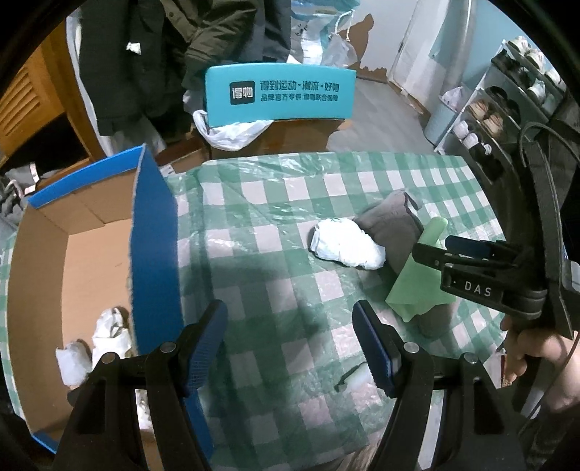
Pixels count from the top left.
Question: Tell me which of the bench at (276, 203) and the light green folded cloth at (417, 290) is more distant from the lens.
Answer: I think the bench.

Question: Tell me which of the point at (208, 132) and the point at (357, 167) is more distant from the lens.
Answer: I think the point at (208, 132).

Question: Tell me which of the point at (152, 197) and the point at (398, 365) is more distant from the lens.
Answer: I think the point at (152, 197).

Question: Tell me which of the point at (294, 416) and the point at (249, 253) is more distant from the lens.
Answer: I think the point at (249, 253).

